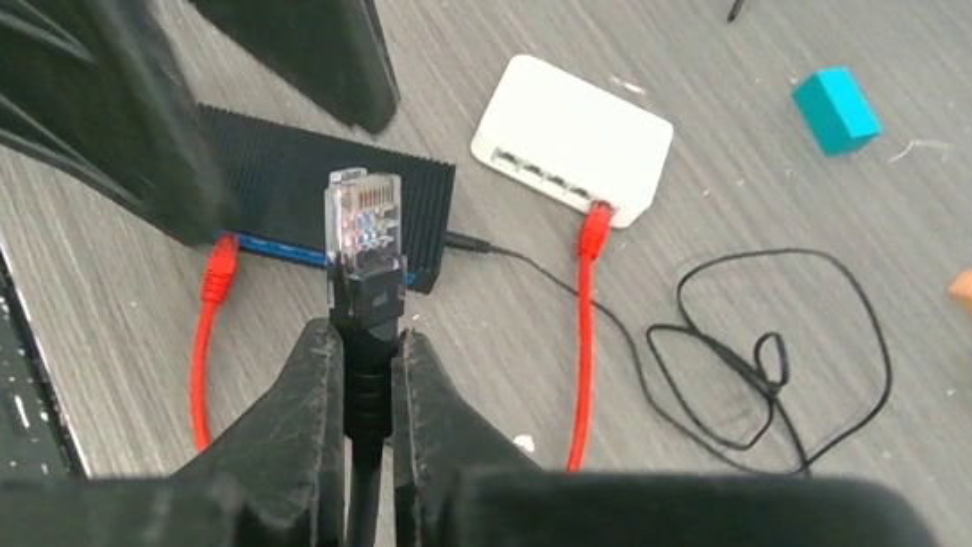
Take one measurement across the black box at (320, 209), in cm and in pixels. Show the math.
Real span ≈ 6.8 cm
Endpoints: (308, 262), (338, 139)
Span in the image = √((338 - 308)² + (262 - 139)²) = 127 px
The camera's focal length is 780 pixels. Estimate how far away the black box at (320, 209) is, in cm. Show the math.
Distance from the camera = focal length · real span / span in the image = 780 · 6.8 / 127 = 41.8 cm
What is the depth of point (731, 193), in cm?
46.7
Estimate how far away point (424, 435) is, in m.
0.091
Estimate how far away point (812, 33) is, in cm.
53.7
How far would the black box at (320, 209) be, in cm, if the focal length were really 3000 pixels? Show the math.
Distance from the camera = focal length · real span / span in the image = 3000 · 6.8 / 127 = 160.6 cm
